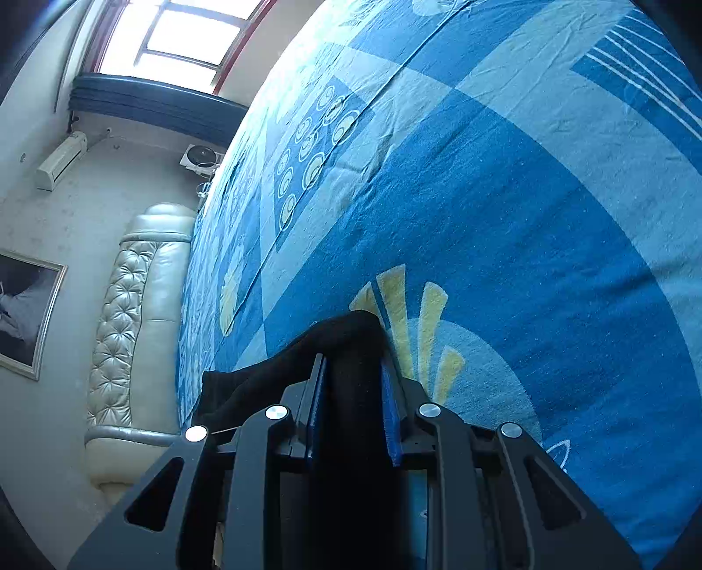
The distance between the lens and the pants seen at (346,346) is 12.0 cm.
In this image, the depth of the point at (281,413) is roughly 7.8 cm.
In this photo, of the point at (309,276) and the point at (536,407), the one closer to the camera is the point at (536,407).
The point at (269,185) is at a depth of 30.5 cm.
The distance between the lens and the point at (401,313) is 10.8 cm.
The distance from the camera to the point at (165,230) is 144.3 cm.
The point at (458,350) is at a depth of 8.4 cm.
